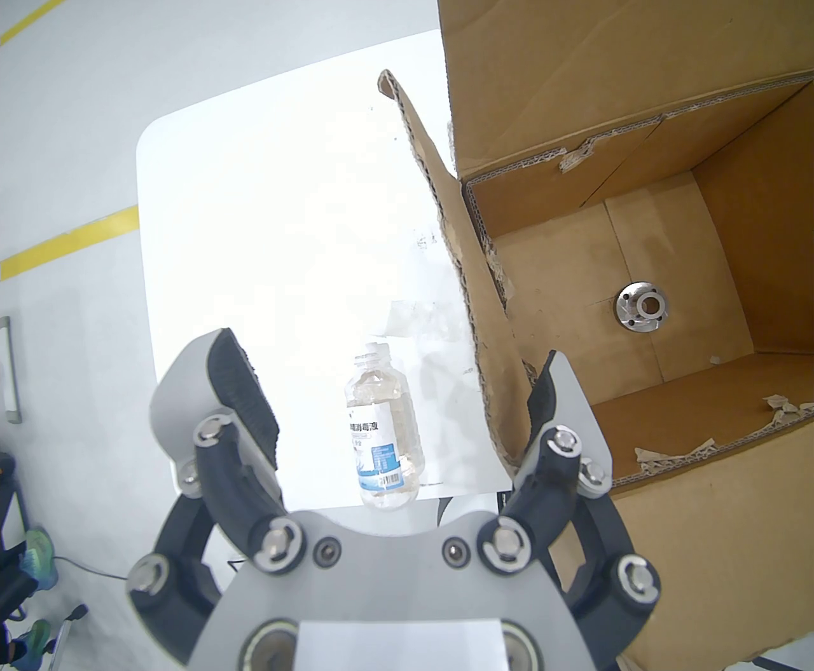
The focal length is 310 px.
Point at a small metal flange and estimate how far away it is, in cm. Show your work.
Position in the image: (642, 305)
Edges: (637, 282), (644, 333)
Size in pixels = sqrt((644 - 637)^2 + (333 - 282)^2) = 51 px
Physical size: about 5.6 cm
Depth = focal length * physical size / size in pixels = 310 * 5.6 / 51 = 34.0 cm
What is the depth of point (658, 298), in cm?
31.3
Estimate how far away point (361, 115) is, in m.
0.38
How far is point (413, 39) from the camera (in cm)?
37.4
